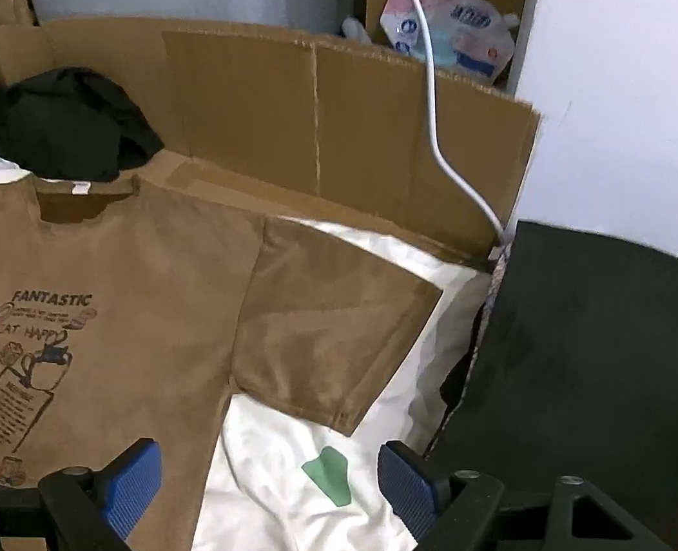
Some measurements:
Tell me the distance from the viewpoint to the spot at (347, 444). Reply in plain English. The distance between the lens and the spot at (347, 444) is 408 millimetres.
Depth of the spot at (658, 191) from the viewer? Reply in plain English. In camera coordinates, the spot at (658, 191) has a depth of 405 millimetres.
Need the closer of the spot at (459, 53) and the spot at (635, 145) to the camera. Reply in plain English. Of the spot at (459, 53) and the spot at (635, 145), the one in front from the camera's view is the spot at (635, 145).
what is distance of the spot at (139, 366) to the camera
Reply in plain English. From the viewpoint of this photo, the spot at (139, 366) is 444 millimetres away.
